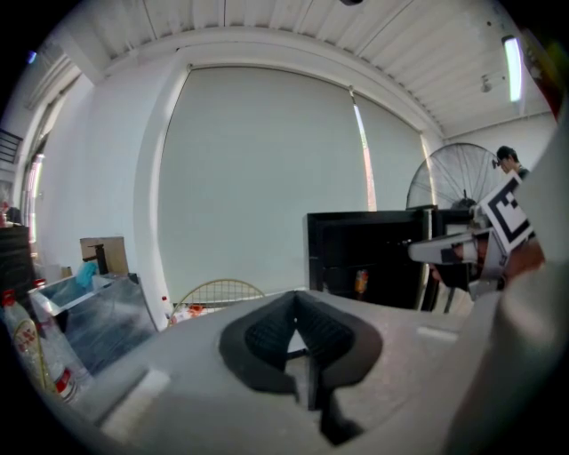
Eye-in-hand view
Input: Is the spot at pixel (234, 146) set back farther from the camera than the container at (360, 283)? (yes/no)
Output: Yes.
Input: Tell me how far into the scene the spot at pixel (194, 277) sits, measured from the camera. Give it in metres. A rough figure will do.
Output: It's about 0.77m away.
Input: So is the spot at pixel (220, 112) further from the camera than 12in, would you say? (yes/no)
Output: Yes.
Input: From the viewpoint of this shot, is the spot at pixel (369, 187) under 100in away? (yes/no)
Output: Yes.
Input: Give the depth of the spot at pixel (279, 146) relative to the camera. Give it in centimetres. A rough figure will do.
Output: Estimated at 86cm.
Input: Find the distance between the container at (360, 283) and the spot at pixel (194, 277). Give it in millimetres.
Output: That's roughly 1004mm.
